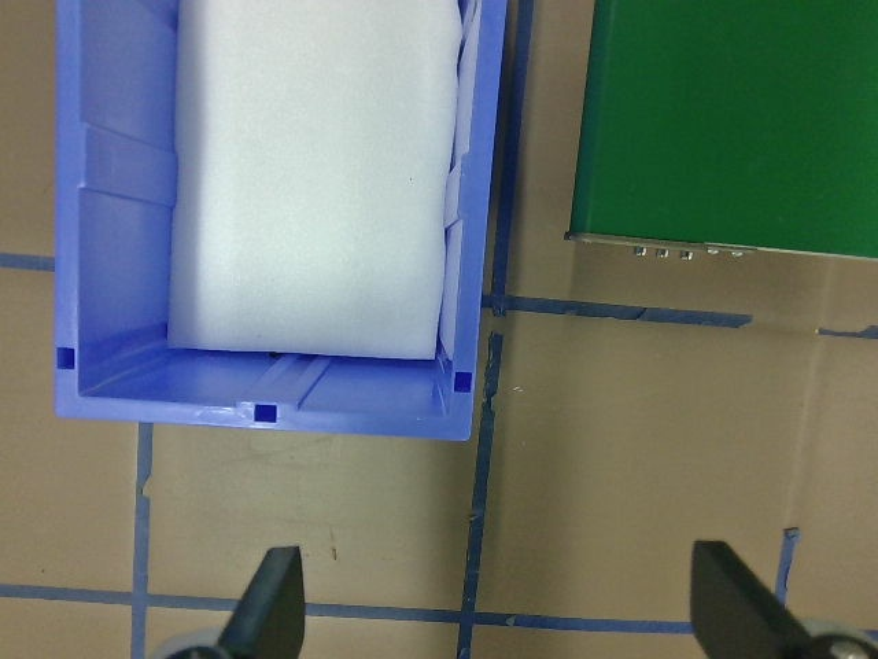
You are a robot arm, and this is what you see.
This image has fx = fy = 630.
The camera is 0.442 metres above the tabletop.
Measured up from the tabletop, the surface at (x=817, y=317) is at 0.000 metres.
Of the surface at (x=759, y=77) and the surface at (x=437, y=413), the surface at (x=759, y=77) is lower.
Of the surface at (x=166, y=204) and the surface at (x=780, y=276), the surface at (x=780, y=276) is lower.
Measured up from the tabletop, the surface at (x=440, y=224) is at 0.033 metres.
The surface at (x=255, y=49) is 0.032 metres above the tabletop.
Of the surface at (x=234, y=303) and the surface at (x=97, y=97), the surface at (x=97, y=97) is higher.
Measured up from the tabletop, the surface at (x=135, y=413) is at 0.134 metres.
